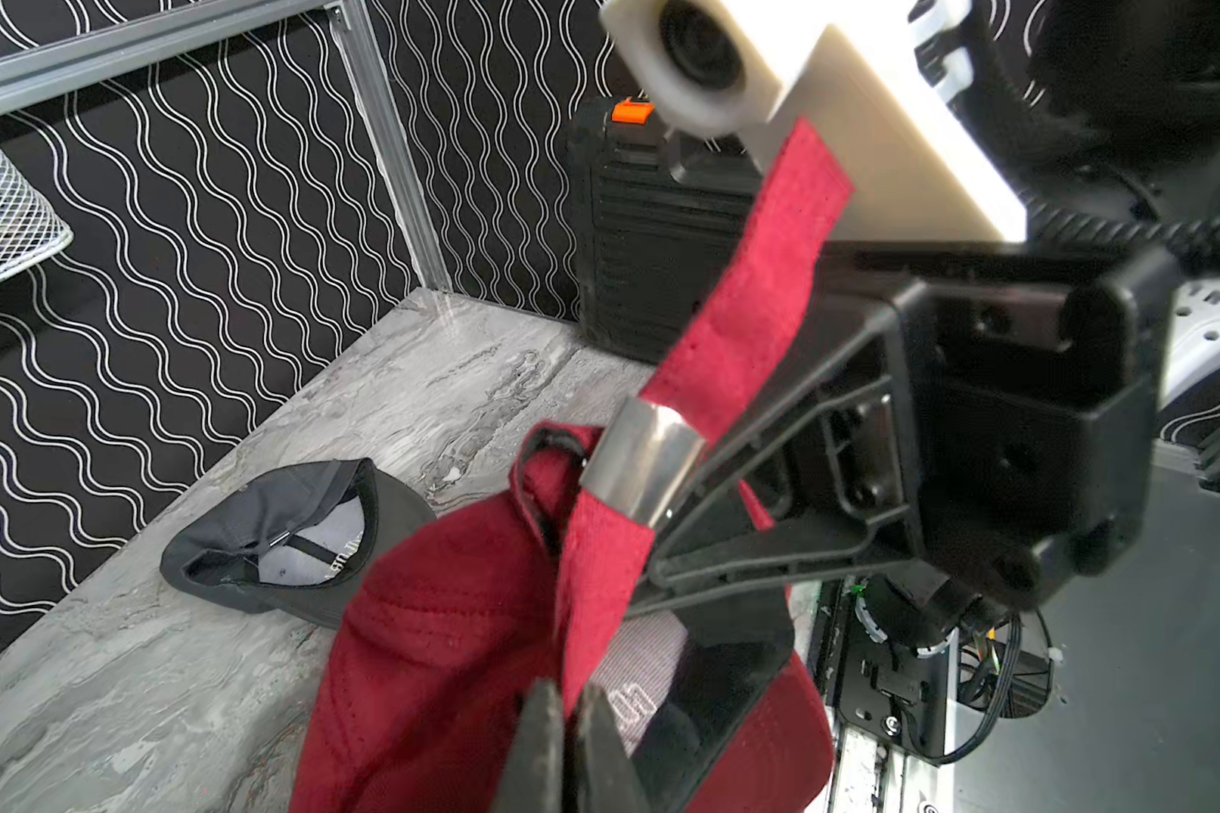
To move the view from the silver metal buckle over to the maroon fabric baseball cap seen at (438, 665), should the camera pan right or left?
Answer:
Left.
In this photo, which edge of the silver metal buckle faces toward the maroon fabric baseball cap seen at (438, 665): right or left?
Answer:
Left.
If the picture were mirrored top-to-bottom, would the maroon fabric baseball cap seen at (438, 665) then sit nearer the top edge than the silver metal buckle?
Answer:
Yes.
